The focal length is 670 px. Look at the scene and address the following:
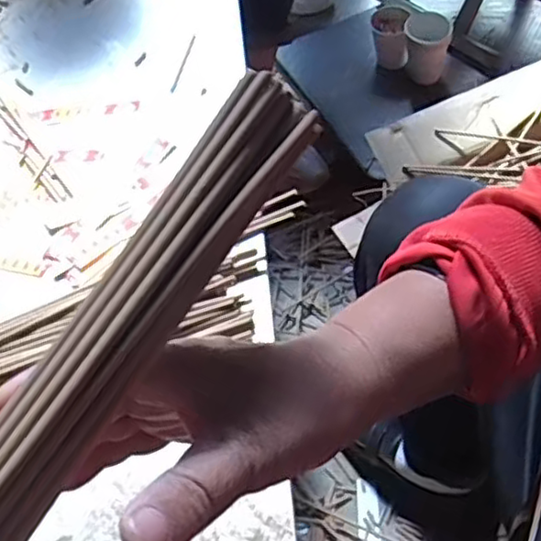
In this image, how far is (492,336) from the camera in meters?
0.282

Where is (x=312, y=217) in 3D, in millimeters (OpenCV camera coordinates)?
(68, -85, 1071)

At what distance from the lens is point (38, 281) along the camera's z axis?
1.844 ft

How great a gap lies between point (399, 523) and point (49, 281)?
52.0 cm

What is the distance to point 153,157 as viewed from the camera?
0.617 m

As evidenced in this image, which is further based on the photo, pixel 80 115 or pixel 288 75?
pixel 288 75

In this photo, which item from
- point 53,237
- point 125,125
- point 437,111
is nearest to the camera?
point 53,237

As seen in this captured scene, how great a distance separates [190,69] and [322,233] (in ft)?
1.465

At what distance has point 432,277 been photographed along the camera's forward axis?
0.294m

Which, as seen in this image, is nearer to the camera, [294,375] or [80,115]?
[294,375]

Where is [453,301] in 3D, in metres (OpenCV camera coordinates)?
(0.078, 0.013, 0.285)

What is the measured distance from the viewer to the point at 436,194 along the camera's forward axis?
540mm

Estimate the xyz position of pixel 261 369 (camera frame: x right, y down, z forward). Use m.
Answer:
(-0.003, 0.036, 0.248)

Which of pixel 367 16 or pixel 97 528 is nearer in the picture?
pixel 97 528

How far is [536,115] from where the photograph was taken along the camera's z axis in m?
0.829

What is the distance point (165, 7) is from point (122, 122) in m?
0.174

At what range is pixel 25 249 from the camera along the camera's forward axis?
22.99 inches

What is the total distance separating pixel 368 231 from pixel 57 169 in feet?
0.947

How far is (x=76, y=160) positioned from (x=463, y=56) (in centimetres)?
70.0

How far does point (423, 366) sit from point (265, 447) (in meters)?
0.080

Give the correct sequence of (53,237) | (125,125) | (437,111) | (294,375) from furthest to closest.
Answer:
(437,111)
(125,125)
(53,237)
(294,375)

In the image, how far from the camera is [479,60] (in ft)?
3.471

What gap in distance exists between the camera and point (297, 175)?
3.527 ft
